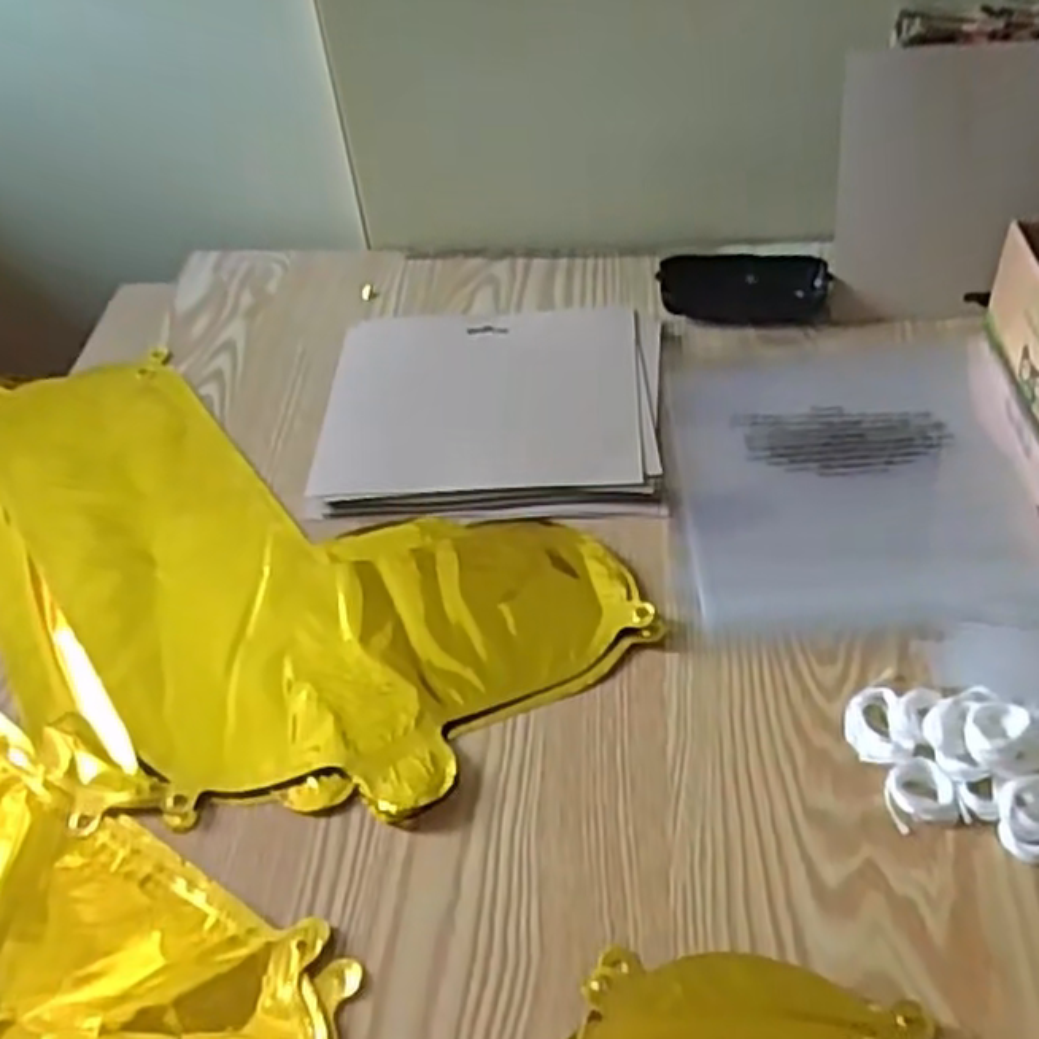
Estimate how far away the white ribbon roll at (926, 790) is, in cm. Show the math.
Opposite edges: (916, 756), (935, 824)
True size ≈ 2.9 cm
Apparent size = √((935 - 916)² + (824 - 756)²) = 71 px
Focal length ≈ 1070 px
Depth = focal length · true size / apparent size = 1070 · 2.9 / 71 = 43.7 cm
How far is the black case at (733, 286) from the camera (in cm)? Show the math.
Opposite edges: (659, 287), (829, 291)
True size ≈ 11.3 cm
Apparent size = √((829 - 659)² + (291 - 287)²) = 170 px
Depth = focal length · true size / apparent size = 1070 · 11.3 / 170 = 71.1 cm
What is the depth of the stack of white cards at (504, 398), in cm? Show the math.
Opposite edges: (325, 414), (658, 409)
True size ≈ 20.5 cm
Apparent size = √((658 - 325)² + (414 - 409)²) = 333 px
Depth = focal length · true size / apparent size = 1070 · 20.5 / 333 = 65.9 cm
